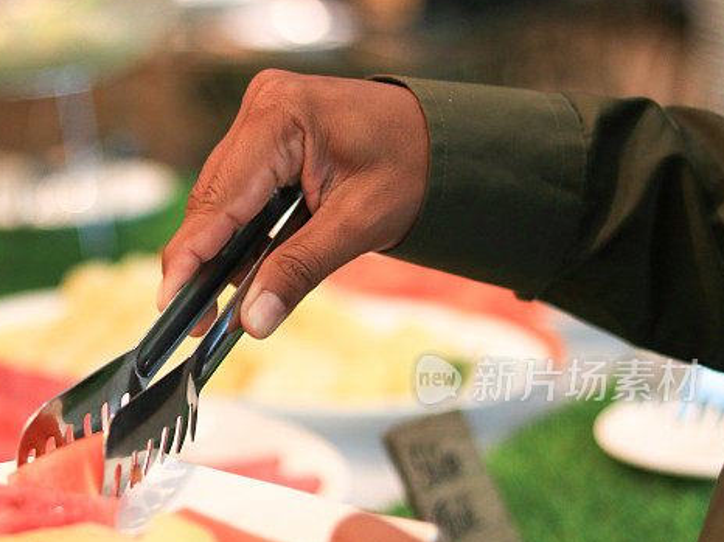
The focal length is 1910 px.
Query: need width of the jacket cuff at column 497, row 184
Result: 9.3 cm
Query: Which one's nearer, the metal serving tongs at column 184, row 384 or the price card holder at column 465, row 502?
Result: the metal serving tongs
